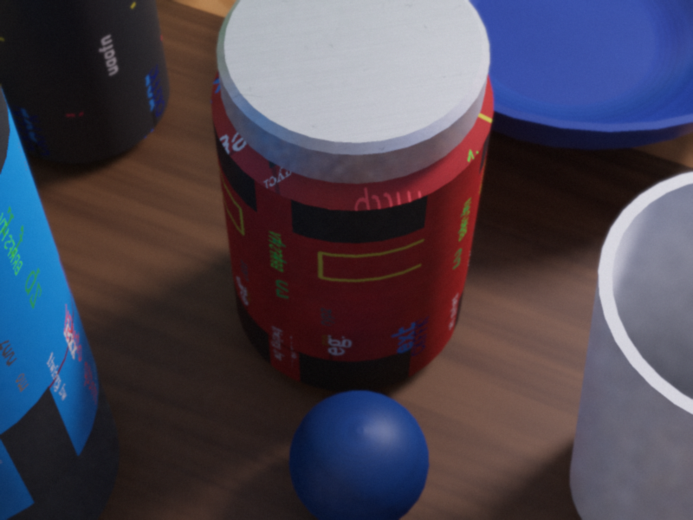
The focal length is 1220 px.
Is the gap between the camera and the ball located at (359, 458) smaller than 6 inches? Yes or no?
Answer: no
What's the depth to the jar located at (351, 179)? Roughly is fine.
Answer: 11 inches
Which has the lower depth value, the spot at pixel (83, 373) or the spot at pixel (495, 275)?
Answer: the spot at pixel (83, 373)
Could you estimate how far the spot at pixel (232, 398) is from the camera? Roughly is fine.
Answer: 15 inches
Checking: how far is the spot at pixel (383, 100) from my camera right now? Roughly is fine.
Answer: 11 inches
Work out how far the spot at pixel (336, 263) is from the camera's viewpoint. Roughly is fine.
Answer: 12 inches
